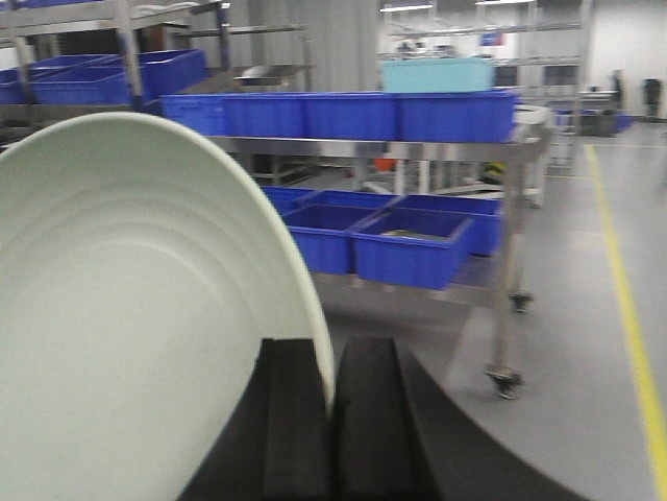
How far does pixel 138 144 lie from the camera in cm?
13.9

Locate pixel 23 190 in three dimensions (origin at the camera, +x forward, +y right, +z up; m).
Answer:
(0.153, -0.091, 0.013)

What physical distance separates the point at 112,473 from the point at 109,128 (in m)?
0.099

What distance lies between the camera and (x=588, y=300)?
2.498 m

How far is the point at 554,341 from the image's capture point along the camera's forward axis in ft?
7.093

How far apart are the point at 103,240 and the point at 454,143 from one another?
1.408 m

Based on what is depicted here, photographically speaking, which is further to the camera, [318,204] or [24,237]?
[318,204]

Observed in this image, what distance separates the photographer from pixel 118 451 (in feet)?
0.503

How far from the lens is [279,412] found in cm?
8.7

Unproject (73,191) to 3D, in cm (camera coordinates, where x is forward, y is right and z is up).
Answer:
(15.4, -7.7, 1.2)

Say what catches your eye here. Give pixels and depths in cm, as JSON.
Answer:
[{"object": "green plate", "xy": [137, 314], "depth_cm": 15.3}, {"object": "teal bin", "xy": [438, 73], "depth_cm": 149.9}]

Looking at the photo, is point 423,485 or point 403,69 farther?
point 403,69

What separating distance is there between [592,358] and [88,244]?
2.232 meters

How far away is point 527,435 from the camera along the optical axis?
64.74 inches

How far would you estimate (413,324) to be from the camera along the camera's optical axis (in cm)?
231.3

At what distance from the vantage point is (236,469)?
0.074m

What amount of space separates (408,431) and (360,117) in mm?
1552

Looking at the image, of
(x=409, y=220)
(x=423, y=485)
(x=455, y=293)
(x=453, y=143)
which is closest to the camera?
(x=423, y=485)
